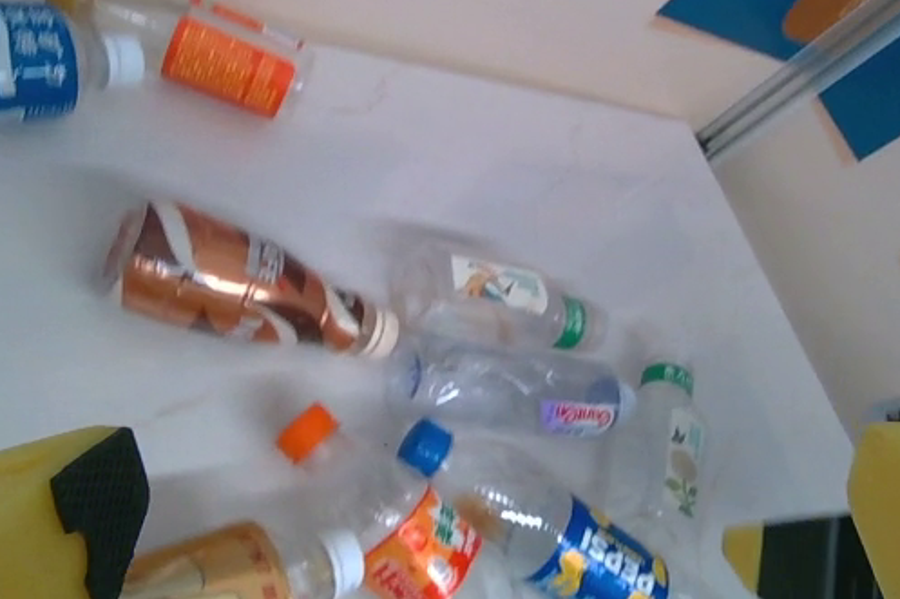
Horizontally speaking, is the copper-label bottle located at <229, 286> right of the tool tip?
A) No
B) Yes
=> A)
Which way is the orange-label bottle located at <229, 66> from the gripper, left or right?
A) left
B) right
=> A)
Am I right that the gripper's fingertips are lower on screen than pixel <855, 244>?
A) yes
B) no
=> A)
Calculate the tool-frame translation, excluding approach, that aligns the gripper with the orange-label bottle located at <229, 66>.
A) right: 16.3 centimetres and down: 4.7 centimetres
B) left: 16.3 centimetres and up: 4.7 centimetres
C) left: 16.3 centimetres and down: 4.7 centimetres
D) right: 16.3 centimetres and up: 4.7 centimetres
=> C)
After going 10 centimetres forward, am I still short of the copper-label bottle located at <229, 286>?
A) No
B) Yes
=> B)
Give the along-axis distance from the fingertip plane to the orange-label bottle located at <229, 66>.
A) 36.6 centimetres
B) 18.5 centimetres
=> A)
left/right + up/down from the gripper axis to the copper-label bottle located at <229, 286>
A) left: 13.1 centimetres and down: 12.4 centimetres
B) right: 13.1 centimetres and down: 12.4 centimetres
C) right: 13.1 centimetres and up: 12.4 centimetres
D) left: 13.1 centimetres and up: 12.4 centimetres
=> A)
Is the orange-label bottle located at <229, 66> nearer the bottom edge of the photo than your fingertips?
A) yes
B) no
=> B)
